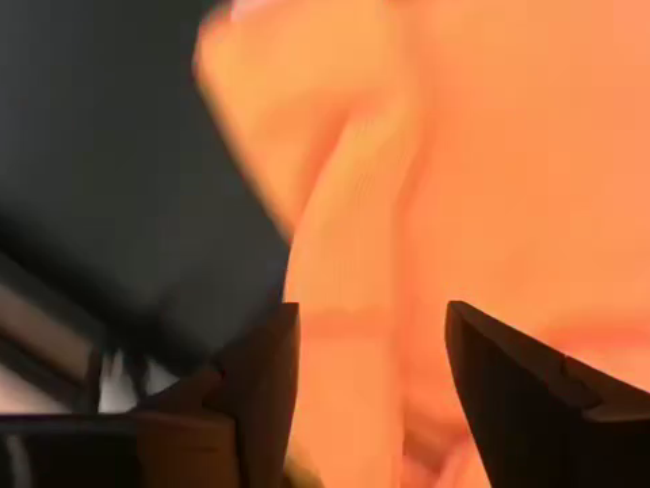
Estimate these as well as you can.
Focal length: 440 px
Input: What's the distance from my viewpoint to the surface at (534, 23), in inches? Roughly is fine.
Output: Maybe 6 in.
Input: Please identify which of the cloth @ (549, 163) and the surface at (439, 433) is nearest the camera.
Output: The cloth @ (549, 163), by the look of it.
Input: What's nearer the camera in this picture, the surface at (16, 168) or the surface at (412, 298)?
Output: It looks like the surface at (412, 298) is nearer.
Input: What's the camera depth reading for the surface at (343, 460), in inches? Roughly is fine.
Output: The depth is 7 in.
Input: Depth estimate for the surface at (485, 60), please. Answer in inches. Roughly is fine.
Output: Depth: 6 in.
